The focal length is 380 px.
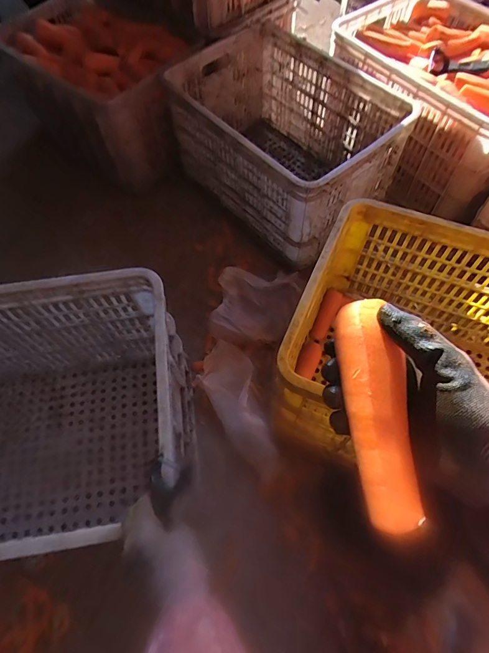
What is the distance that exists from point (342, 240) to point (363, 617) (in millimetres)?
612

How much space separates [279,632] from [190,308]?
600mm

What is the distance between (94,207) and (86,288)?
58.1 centimetres

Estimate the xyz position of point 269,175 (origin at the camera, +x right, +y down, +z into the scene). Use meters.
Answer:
(0.050, -0.299, 0.745)

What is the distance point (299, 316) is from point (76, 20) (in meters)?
1.24

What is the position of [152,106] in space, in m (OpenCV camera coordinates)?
(-0.219, -0.522, 0.891)

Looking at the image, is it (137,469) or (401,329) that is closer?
(401,329)

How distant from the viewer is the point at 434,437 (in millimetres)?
231

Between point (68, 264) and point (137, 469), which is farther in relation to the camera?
point (68, 264)

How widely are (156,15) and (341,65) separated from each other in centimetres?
51.4

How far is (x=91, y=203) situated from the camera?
1049mm

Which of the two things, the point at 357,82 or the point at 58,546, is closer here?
the point at 58,546

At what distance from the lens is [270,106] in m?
1.11

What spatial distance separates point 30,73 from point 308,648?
50.88 inches

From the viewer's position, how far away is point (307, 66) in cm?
92.8

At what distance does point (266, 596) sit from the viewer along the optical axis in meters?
0.58

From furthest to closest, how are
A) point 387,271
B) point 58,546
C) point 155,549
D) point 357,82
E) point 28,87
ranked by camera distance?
point 28,87 > point 357,82 > point 387,271 > point 58,546 > point 155,549

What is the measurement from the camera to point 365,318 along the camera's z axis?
0.25m

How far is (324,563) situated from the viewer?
610 millimetres

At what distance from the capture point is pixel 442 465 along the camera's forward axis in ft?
0.76

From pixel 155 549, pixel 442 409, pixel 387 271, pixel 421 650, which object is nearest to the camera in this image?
pixel 442 409

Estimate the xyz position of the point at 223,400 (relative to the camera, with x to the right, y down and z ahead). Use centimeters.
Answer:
(-4.0, 14.0, 71.5)

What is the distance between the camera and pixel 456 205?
91.7cm
